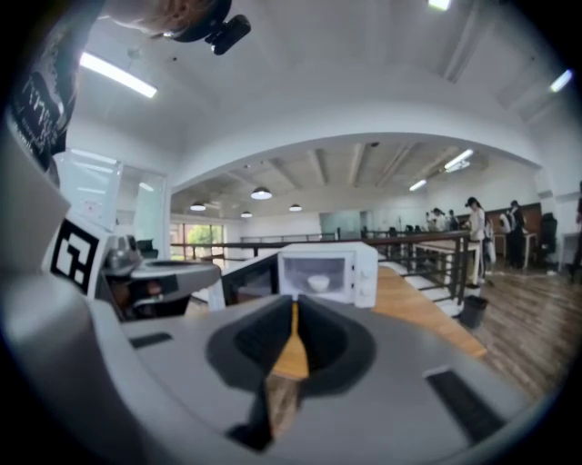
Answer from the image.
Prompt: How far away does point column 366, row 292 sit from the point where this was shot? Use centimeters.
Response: approx. 47 centimeters

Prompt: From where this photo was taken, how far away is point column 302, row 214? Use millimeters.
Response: approx. 5529 millimeters

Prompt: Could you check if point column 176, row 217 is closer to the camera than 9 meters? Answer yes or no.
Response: yes

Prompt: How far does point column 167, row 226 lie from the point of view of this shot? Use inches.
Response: approx. 85 inches

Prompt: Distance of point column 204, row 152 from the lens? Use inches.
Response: approx. 79 inches

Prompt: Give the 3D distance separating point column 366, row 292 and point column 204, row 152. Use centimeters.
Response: approx. 293 centimeters

